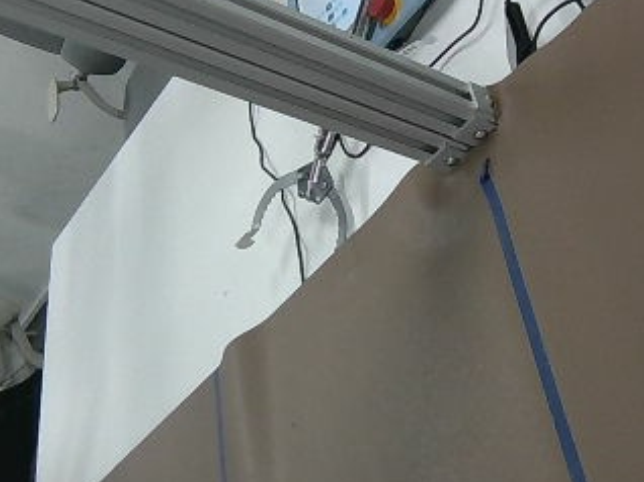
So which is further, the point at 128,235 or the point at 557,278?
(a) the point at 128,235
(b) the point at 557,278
(a)
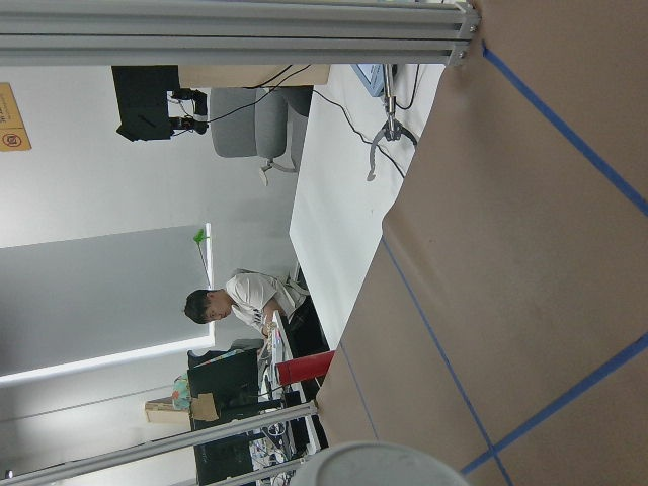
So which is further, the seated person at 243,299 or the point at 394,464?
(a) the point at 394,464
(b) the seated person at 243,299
(b)
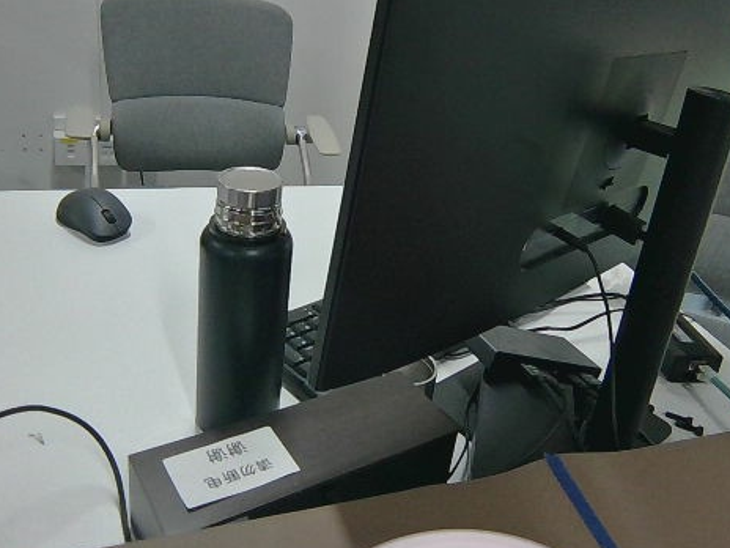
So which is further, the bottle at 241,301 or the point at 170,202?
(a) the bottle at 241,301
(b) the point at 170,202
(b)
